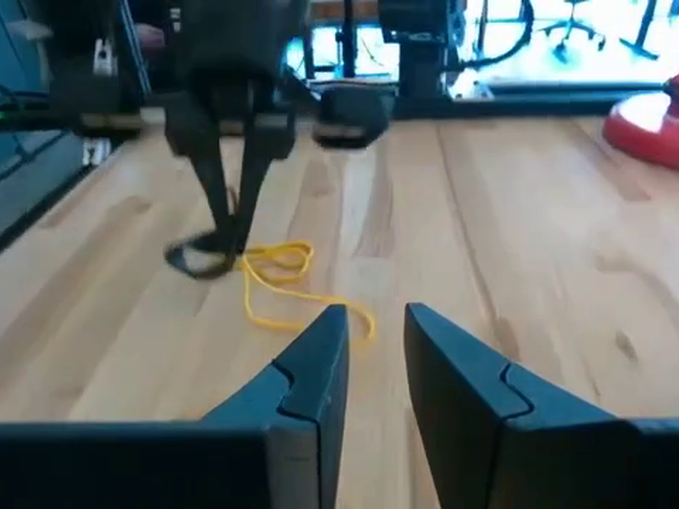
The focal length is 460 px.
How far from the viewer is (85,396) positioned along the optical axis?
252mm

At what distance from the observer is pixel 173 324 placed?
29.4 centimetres

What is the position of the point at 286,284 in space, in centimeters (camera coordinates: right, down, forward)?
(-3.7, 2.1, 32.2)

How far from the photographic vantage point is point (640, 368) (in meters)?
0.250

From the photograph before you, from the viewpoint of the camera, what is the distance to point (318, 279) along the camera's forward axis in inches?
12.79

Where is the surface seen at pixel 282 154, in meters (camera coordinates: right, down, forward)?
(-0.034, -0.060, 0.274)

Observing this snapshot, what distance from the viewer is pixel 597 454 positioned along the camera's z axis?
0.042 m

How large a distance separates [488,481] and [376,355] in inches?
8.02

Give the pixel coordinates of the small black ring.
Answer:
[193, 260]

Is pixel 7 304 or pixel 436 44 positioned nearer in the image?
pixel 7 304

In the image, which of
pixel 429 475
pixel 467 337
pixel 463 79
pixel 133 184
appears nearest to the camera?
pixel 467 337

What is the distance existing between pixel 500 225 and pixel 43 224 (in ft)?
1.290

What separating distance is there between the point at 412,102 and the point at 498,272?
306mm

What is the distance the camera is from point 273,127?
26.9 cm

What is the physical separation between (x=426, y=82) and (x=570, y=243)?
0.289 m

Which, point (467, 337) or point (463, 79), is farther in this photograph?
point (463, 79)

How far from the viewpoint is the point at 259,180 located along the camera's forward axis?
272 millimetres

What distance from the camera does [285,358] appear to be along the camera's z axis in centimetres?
7.6
